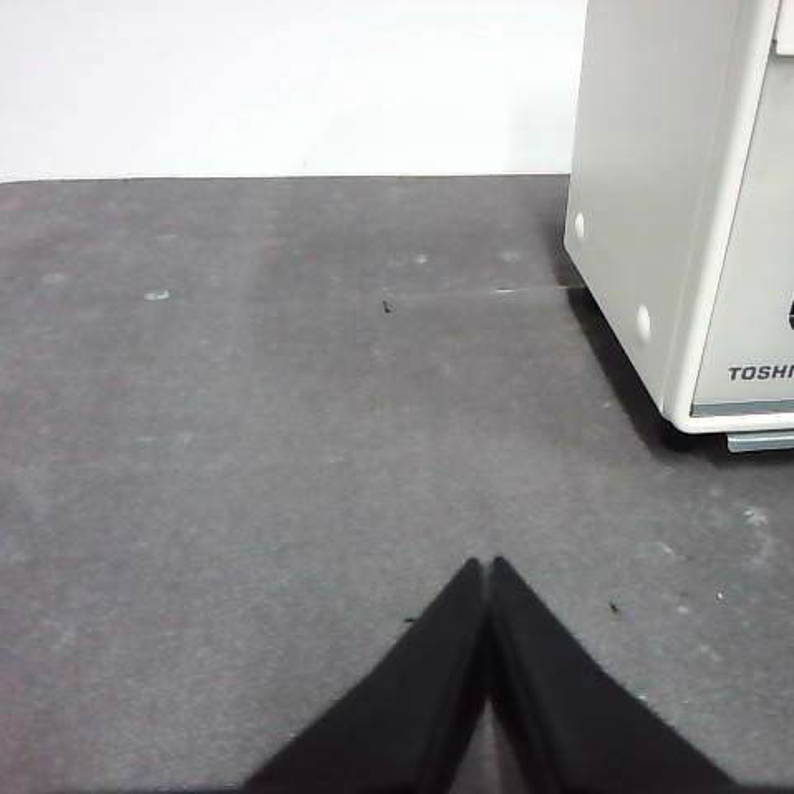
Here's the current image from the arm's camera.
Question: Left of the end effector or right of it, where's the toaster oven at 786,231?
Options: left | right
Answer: right

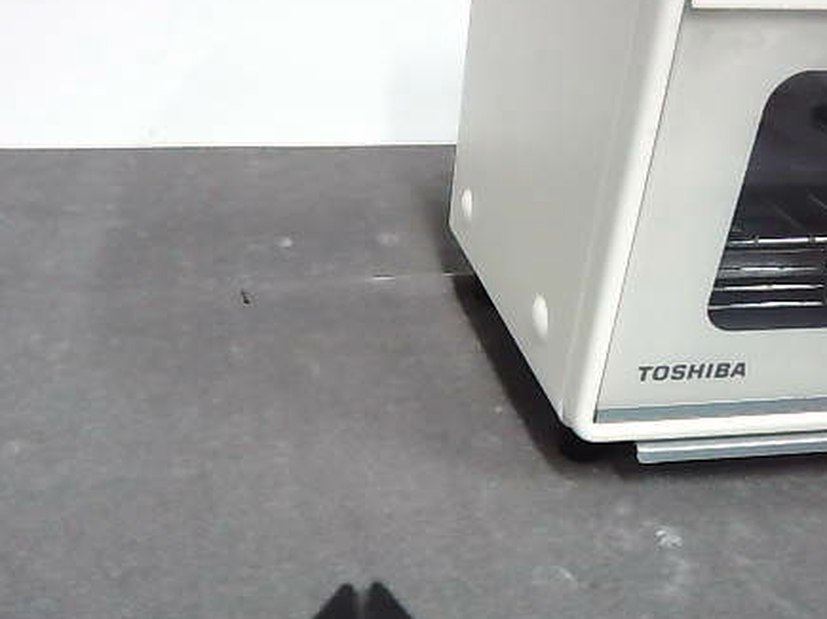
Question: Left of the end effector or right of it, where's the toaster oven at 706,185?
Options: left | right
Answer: right

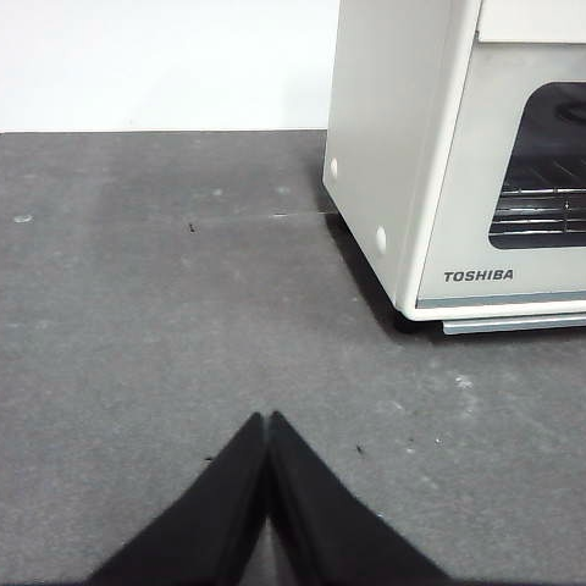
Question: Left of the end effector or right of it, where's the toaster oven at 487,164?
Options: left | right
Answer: right

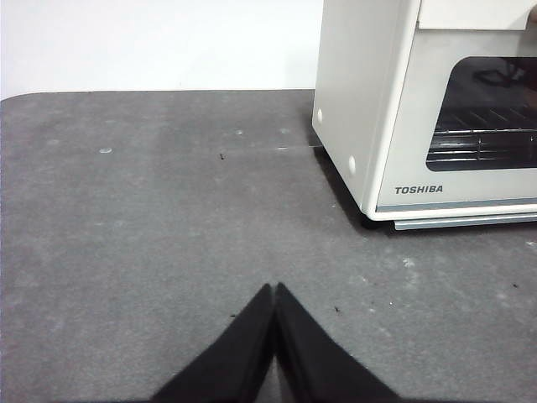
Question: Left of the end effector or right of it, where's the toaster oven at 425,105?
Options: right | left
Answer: right

